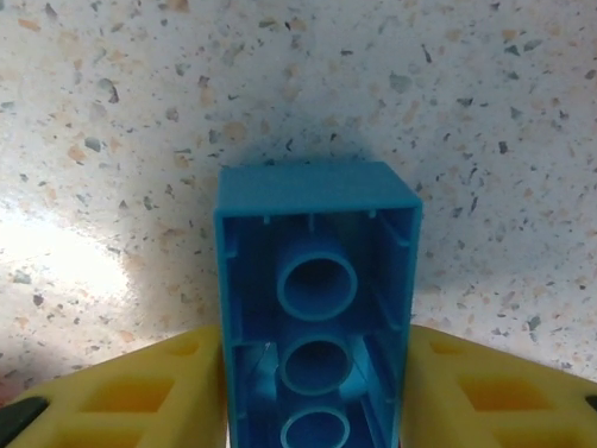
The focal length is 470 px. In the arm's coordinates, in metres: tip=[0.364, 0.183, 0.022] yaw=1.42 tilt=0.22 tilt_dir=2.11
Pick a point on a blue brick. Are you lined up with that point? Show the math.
Blue brick: at (318, 238)
Where the gripper would land: (311, 347)
Offset right in the image ≈ 0.001 m
Offset up in the image ≈ 0.027 m
Image right, in the arm's axes = (cos(yaw), sin(yaw)) = (cos(1.42), sin(1.42)) = (0.150, 0.989)
Image up, in the arm's axes = (-sin(yaw), cos(yaw)) = (-0.989, 0.150)
Move = offset right · image right + offset up · image up = 0.001 · (0.150, 0.989) + 0.027 · (-0.989, 0.150) = (-0.027, 0.005) m
New position = tip + move = (0.364, 0.183) + (-0.027, 0.005) = (0.337, 0.188) m
Distance to move = √((-0.027)² + 0.005²) = 0.027 m
Lined up (within 0.02 m)? 0.027 ≥ 0.02, so no
